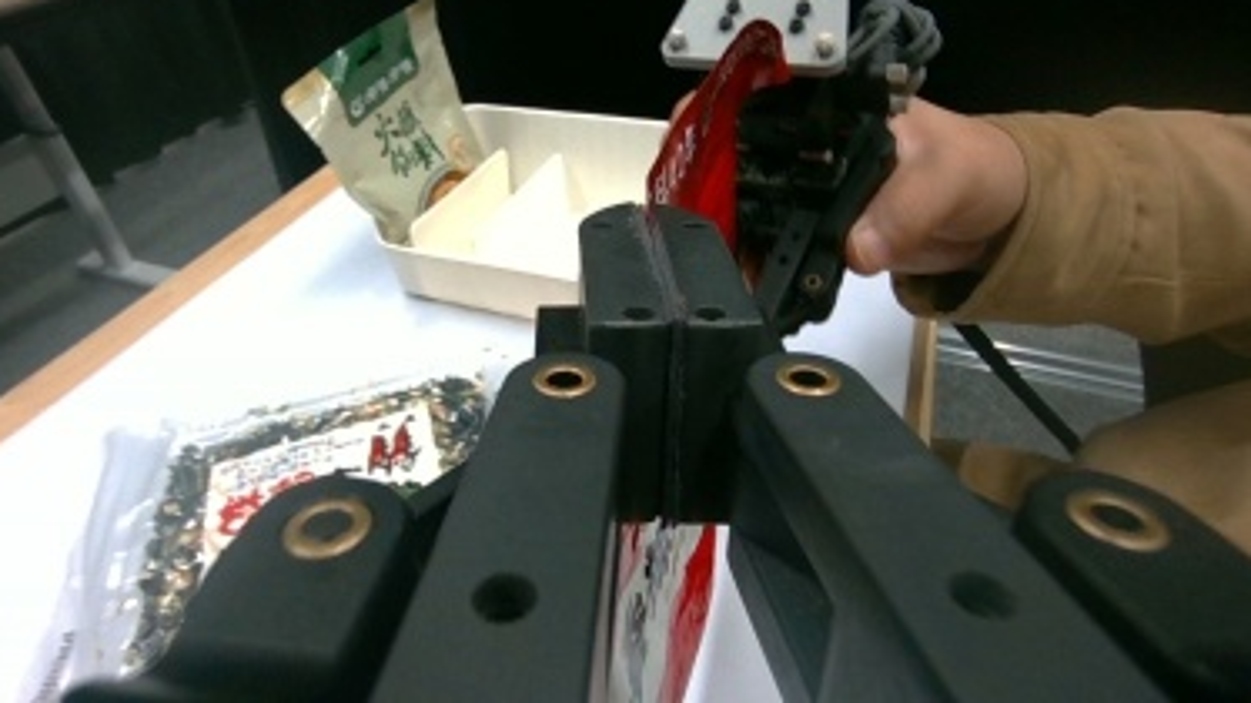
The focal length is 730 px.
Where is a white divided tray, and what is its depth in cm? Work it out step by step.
Location: (490, 259)
Opposite edges: (453, 302), (578, 115)
Size in the image = √((578 − 453)² + (302 − 115)²) = 225 px
True size ≈ 16.7 cm
Distance from the camera = focal length × true size ÷ size in the image = 730 × 16.7 ÷ 225 = 54.2 cm
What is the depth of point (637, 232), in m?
0.113
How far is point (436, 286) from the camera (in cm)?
50.4
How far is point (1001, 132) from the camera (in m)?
0.287
